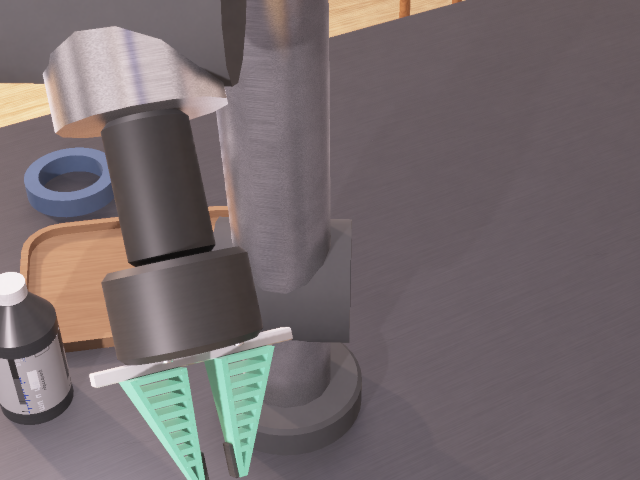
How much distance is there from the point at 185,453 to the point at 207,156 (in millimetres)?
863

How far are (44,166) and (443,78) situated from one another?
0.561 metres

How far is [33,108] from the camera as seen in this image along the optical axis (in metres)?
2.946

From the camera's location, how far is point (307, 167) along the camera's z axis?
0.735m

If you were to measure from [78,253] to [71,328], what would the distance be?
121 mm

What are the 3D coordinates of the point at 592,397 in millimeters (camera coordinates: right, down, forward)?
(260, 150, 984)

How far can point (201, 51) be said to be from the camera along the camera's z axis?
1.475ft

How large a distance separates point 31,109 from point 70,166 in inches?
69.67

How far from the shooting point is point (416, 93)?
141.7cm

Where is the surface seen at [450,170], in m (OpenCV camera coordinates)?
(0.161, -0.086, 1.275)

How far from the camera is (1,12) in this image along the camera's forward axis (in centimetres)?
43.9

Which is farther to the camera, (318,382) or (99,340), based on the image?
(99,340)

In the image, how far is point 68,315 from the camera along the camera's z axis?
107.3cm

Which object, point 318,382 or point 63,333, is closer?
point 318,382

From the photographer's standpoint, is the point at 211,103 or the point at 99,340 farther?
the point at 99,340

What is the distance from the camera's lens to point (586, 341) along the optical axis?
3.421 feet

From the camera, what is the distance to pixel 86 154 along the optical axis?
1.265 m
